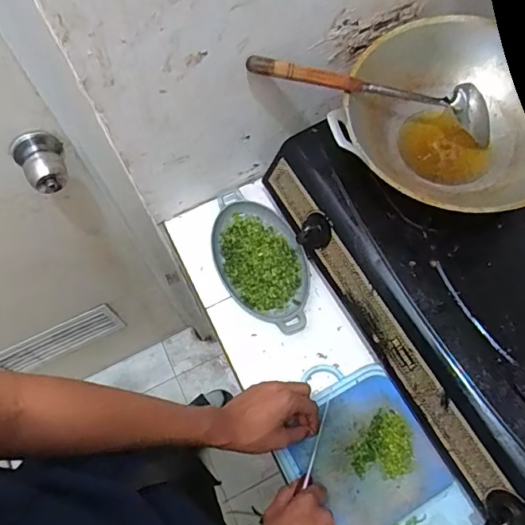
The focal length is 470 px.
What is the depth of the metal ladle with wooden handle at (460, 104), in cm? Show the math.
Edges: (247, 57), (489, 135)
True size ≈ 32.8 cm
Apparent size = √((489 − 247)² + (135 − 57)²) = 254 px
Depth = focal length × true size ÷ apparent size = 470 × 32.8 ÷ 254 = 60.7 cm
